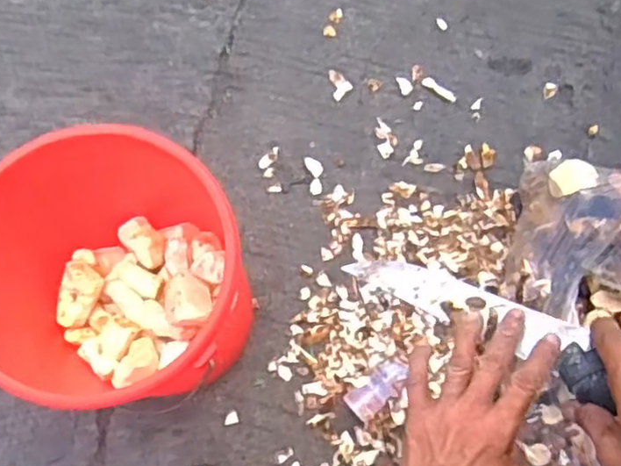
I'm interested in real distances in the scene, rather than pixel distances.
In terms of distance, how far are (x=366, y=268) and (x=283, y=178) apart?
1.315 feet

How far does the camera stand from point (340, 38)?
96.2cm

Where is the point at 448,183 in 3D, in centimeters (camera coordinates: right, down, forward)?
(18.5, -6.3, 88.1)

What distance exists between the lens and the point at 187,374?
2.027 ft

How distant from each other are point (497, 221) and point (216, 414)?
435 mm

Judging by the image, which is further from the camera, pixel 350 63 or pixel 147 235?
pixel 350 63

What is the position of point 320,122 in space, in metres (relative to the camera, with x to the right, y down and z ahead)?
(0.018, -0.145, 0.929)

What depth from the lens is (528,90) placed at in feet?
2.961

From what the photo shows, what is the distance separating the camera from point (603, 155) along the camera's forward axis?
872mm

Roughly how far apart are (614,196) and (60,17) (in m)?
0.776

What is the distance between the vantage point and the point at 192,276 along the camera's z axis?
760 millimetres

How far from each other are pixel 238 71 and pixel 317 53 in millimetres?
112

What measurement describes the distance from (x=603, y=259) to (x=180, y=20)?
0.652 metres

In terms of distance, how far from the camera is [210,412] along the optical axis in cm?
83.6

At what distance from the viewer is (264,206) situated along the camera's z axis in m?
0.907

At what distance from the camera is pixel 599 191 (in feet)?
2.402

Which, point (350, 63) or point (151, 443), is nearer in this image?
point (151, 443)

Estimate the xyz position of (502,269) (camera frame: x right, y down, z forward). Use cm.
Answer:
(24.0, 4.7, 81.0)

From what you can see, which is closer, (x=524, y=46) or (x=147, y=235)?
(x=147, y=235)

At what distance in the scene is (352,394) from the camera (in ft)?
2.560

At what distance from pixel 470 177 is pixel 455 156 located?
0.036 meters
